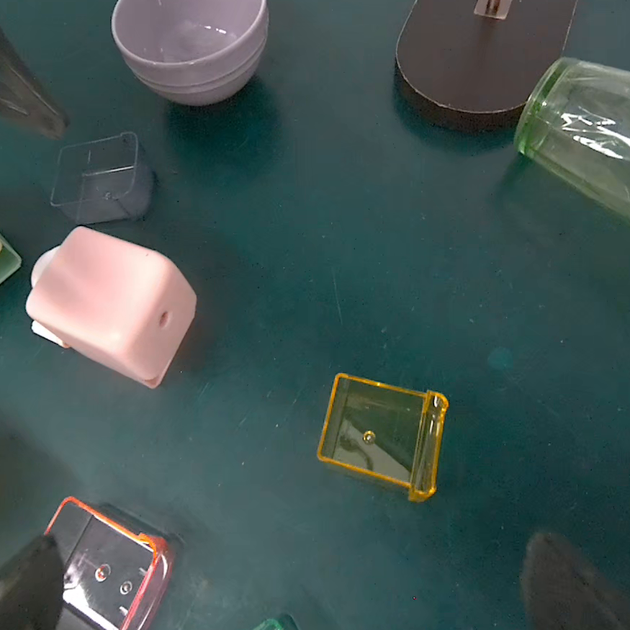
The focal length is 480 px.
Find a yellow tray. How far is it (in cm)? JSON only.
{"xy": [384, 437], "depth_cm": 27.5}
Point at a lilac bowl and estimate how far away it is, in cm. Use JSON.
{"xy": [189, 28], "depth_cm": 40.2}
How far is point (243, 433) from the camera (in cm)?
28.4
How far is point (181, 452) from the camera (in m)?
0.282
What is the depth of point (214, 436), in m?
0.285
